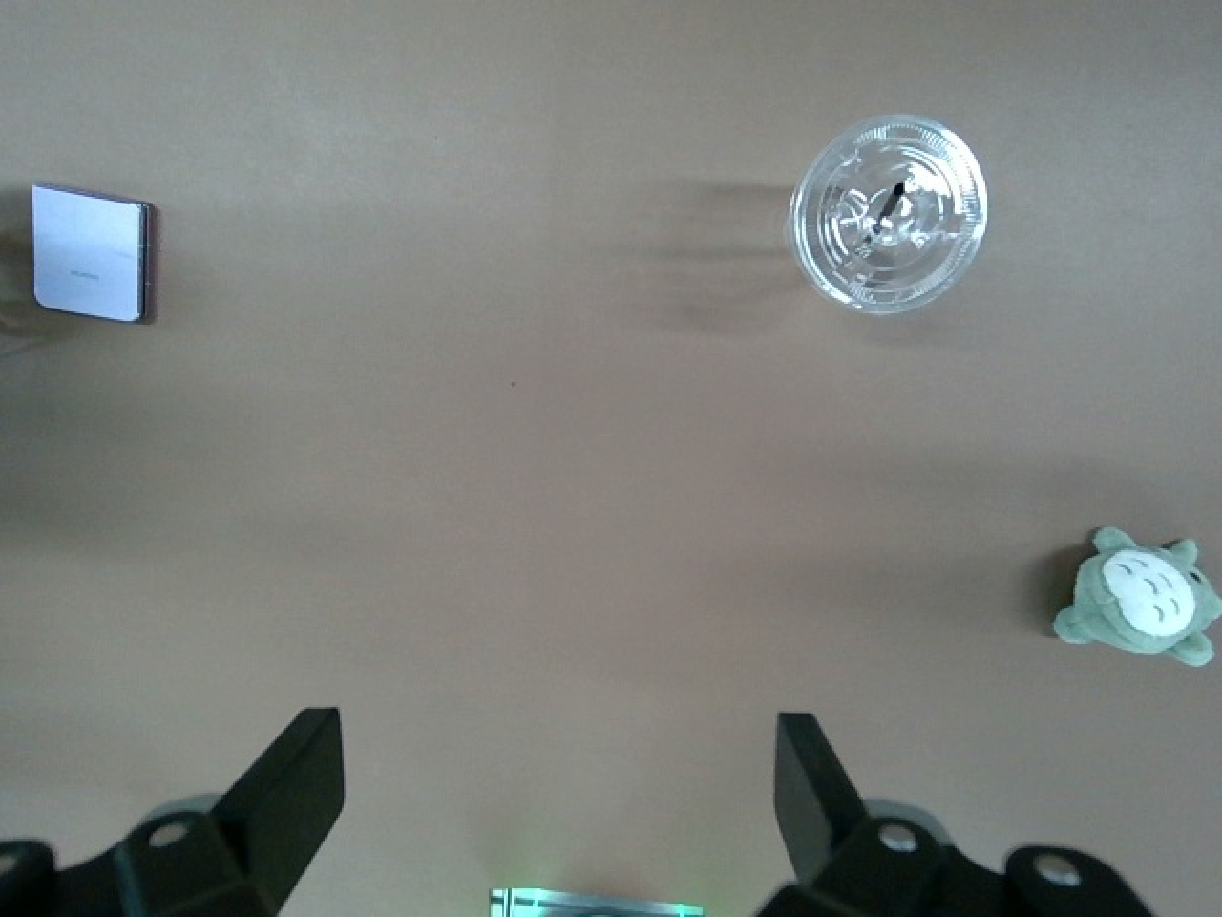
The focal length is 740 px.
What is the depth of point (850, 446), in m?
0.556
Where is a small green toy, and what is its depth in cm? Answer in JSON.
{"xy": [1142, 600], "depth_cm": 50.5}
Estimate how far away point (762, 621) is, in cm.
59.4
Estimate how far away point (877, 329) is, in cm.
53.3
